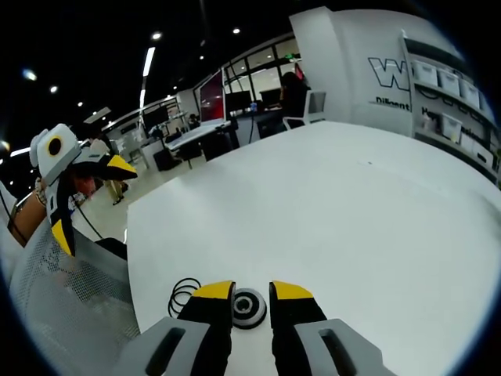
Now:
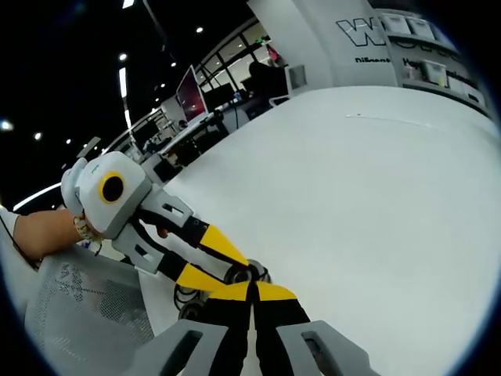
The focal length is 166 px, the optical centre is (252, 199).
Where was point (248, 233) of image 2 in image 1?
[248, 259]
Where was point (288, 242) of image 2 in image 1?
[285, 277]
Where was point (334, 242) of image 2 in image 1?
[326, 285]
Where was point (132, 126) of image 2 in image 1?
[144, 107]
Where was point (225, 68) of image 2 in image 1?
[249, 75]
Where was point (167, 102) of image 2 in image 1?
[184, 92]
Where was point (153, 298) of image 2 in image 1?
[141, 299]
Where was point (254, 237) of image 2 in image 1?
[253, 265]
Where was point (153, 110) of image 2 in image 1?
[168, 96]
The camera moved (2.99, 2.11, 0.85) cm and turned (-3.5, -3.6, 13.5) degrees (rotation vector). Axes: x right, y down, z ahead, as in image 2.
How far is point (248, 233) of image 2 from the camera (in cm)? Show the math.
Match in image 1: (248, 259)
Lens distortion: small
Corrected for the turn = (248, 259) rotated by (3.5, 3.6, -13.5) degrees = (271, 246)
Parallax in x = 271 - 248 = 23 px
Pixels from centre = 271 - 252 = 19 px
Depth = (focal length · move right - pixels from centre · move ahead) / parallax = (166 · 2.99 - 19 · 0.85) / 23 = (496.34 - 16.15) / 23 = 480.19 / 23 = 20.9 cm
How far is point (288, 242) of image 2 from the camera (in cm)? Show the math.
Match in image 1: (285, 277)
Lens distortion: too large to triangulate
Estimated depth ≈ 16.6 cm
